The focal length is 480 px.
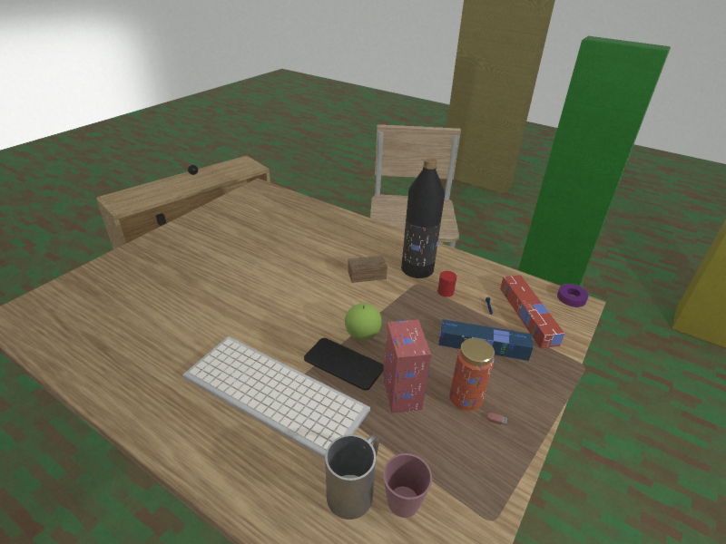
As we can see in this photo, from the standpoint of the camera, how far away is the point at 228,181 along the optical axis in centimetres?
184.0

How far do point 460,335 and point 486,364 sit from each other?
0.615ft

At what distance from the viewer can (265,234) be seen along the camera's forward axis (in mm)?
1405

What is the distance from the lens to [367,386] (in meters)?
0.947

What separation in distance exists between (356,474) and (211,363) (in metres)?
0.377

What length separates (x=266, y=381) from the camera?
3.081 feet

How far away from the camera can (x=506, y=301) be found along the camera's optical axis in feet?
3.897

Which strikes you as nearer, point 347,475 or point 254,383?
point 347,475

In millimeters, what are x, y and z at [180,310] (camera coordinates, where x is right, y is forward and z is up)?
(-431, 1125, -91)

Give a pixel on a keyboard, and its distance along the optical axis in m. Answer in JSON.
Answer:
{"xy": [277, 395], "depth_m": 0.912}

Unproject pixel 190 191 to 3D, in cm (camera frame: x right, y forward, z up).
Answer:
(-63.8, 176.1, 29.6)

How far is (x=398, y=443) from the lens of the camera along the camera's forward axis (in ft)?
2.805

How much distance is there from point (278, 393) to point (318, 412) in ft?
0.296

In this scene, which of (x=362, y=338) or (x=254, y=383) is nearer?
(x=254, y=383)

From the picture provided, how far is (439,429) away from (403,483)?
136 millimetres

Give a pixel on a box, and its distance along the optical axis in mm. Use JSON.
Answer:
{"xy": [406, 365], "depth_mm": 832}

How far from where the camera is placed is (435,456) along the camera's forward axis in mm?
837

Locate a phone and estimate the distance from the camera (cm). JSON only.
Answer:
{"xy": [344, 364], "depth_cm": 99.3}

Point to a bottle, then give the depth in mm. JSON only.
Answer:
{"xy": [423, 222], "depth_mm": 1154}

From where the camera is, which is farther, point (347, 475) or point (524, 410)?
point (524, 410)

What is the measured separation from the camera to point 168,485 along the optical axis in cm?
78.3
